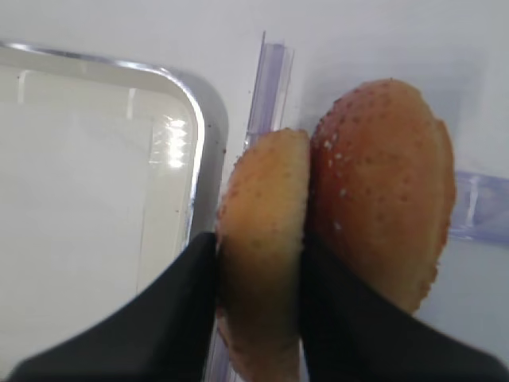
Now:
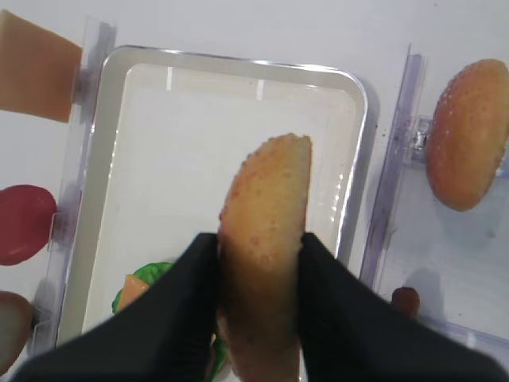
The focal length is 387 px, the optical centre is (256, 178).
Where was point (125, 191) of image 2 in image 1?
out of view
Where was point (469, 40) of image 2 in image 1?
[349, 23]
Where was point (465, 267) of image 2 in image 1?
hidden
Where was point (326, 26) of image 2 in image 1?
out of view
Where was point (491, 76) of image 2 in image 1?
[397, 120]
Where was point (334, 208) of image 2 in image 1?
hidden
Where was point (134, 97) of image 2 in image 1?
out of view
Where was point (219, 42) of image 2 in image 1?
out of view
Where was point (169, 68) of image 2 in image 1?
out of view
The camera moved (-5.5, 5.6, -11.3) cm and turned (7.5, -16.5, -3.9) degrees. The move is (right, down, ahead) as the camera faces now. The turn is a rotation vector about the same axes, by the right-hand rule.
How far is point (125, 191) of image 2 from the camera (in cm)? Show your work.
Same point in image 1: out of view, so can't triangulate
Estimated depth: about 39.8 cm
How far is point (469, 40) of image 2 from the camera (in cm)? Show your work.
Same point in image 1: (349, 23)
Lens distortion: small
Without the rotation = (349, 23) rotated by (-7.5, 16.5, 3.9) degrees = (482, 75)
Parallax in y = 75 - 40 = 35 px
Pixels from centre = 75 - 178 = -103 px
Depth = (focal length * move down - pixels from centre * move ahead) / parallax = (387 * 5.6 - (-103) * (-11.3)) / 35 = (2167.2 - 1163.9) / 35 = 1003.3 / 35 = 28.7 cm
